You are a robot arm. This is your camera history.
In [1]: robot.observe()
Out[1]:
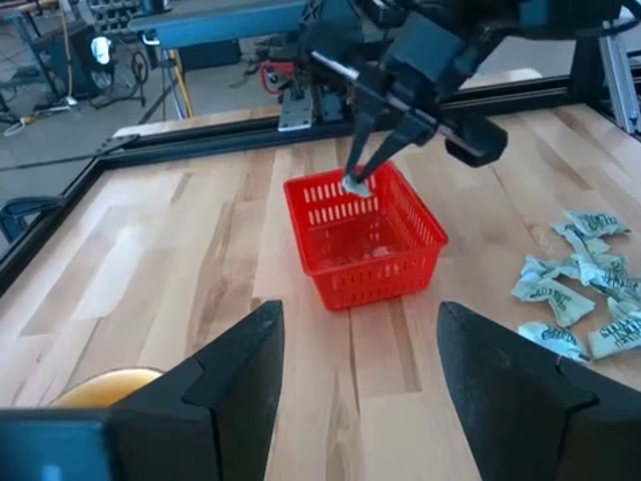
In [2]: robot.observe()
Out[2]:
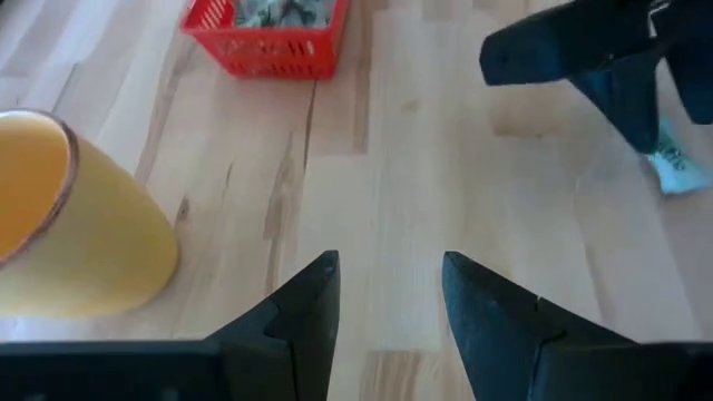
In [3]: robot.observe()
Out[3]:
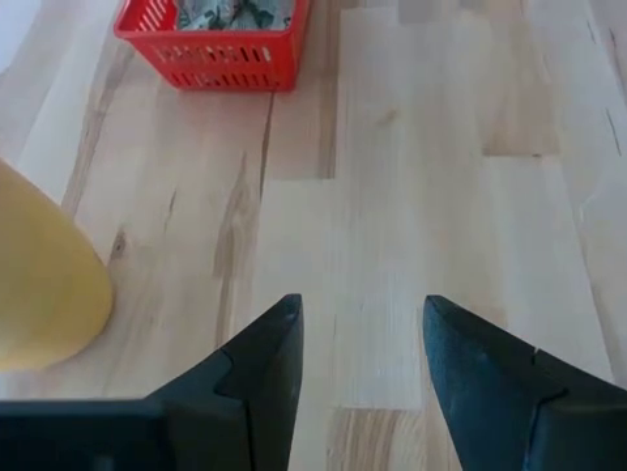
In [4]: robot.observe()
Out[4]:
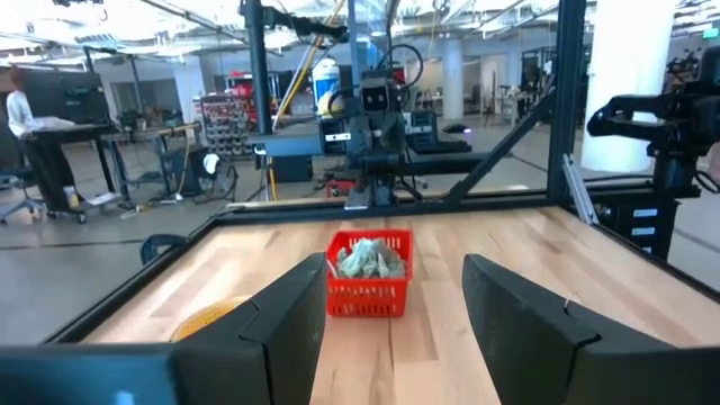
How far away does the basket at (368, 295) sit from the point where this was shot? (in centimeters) The distance from the camera to the basket at (368, 295) comes out to 35.2 cm.
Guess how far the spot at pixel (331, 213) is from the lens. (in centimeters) The spot at pixel (331, 213) is at a depth of 59.1 cm.
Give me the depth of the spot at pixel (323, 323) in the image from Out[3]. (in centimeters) The spot at pixel (323, 323) in the image from Out[3] has a depth from the camera of 21.5 cm.
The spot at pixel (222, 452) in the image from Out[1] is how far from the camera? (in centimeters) The spot at pixel (222, 452) in the image from Out[1] is at a depth of 6.1 cm.
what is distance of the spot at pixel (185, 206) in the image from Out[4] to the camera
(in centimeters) The estimated depth of the spot at pixel (185, 206) in the image from Out[4] from the camera is 301.6 cm.
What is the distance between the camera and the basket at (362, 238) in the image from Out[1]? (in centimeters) The camera is separated from the basket at (362, 238) in the image from Out[1] by 43.1 cm.
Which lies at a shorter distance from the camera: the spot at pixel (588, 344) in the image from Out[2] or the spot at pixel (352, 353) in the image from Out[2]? Between the spot at pixel (588, 344) in the image from Out[2] and the spot at pixel (352, 353) in the image from Out[2], the one more in the foreground is the spot at pixel (588, 344) in the image from Out[2].
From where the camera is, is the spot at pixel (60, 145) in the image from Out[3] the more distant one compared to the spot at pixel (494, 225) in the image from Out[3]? Yes
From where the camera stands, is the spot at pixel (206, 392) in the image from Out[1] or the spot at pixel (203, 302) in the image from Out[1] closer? Between the spot at pixel (203, 302) in the image from Out[1] and the spot at pixel (206, 392) in the image from Out[1], the nearer to the camera turns out to be the spot at pixel (206, 392) in the image from Out[1].
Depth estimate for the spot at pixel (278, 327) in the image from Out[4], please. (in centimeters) The camera sees the spot at pixel (278, 327) in the image from Out[4] at a depth of 6.4 cm.
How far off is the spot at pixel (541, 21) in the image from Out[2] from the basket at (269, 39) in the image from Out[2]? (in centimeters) The basket at (269, 39) in the image from Out[2] and the spot at pixel (541, 21) in the image from Out[2] sit about 17.2 cm from each other.
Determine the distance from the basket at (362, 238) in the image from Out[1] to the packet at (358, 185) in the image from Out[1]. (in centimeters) Measured point to point, the basket at (362, 238) in the image from Out[1] and the packet at (358, 185) in the image from Out[1] are 6.5 cm apart.
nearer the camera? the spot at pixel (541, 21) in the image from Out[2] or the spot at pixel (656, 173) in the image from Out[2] Of the two, the spot at pixel (541, 21) in the image from Out[2] and the spot at pixel (656, 173) in the image from Out[2], the one nearest the camera is the spot at pixel (541, 21) in the image from Out[2].
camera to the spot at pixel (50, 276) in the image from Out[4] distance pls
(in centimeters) The z-distance from the camera to the spot at pixel (50, 276) in the image from Out[4] is 210.4 cm.
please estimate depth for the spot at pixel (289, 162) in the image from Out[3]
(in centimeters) From where the picture was taken, the spot at pixel (289, 162) in the image from Out[3] is about 26.4 cm away.
